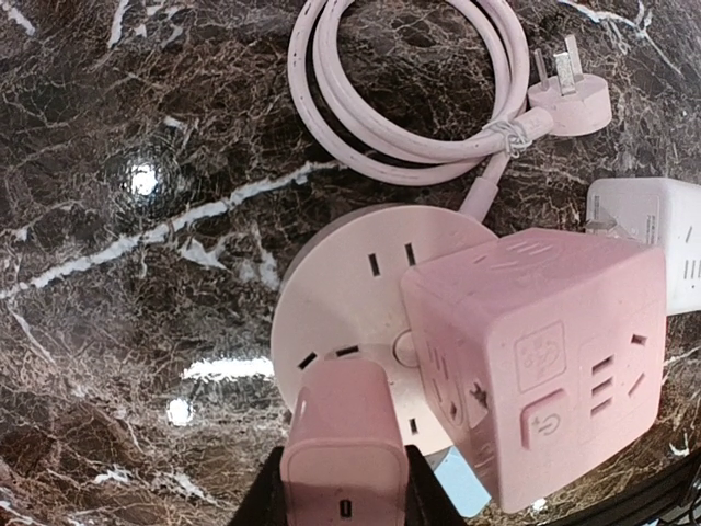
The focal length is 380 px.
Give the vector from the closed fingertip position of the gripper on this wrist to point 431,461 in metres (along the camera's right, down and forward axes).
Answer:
(0.037, 0.032, 0.054)

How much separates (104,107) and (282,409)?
0.15 metres

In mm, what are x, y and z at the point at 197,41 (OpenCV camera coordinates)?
(-60, -93, 130)

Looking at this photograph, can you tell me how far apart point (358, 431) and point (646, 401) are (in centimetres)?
8.4

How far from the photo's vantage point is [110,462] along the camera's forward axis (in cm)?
15.7

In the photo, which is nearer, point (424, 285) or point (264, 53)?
point (424, 285)

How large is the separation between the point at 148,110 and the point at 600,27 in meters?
0.23

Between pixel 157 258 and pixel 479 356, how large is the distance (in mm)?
129

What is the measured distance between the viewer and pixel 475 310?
0.244 feet

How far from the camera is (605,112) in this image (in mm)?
116

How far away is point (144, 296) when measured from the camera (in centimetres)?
14.5

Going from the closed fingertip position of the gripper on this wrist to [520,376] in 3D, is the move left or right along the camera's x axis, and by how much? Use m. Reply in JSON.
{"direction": "right", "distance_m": 0.034}

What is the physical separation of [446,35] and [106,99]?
15.0 centimetres

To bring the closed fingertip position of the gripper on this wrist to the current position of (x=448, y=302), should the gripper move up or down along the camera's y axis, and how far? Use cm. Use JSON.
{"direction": "up", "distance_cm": 4.5}

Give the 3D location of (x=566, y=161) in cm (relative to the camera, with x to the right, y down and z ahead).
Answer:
(10.8, -4.9, 15.4)

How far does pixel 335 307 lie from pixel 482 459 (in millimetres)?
66

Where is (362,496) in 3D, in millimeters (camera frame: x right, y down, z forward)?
(4, 50, 71)

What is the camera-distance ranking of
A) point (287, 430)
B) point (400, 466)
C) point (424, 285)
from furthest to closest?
point (287, 430) > point (424, 285) > point (400, 466)

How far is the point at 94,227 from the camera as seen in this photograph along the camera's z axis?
138 millimetres

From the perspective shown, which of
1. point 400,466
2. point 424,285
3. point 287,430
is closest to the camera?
point 400,466

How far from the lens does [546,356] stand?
6.9 cm

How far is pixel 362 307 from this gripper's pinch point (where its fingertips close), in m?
0.05

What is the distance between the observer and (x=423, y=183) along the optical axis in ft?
0.47

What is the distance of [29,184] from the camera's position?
131mm

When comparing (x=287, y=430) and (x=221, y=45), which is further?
(x=287, y=430)

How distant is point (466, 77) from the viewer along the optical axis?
0.14m
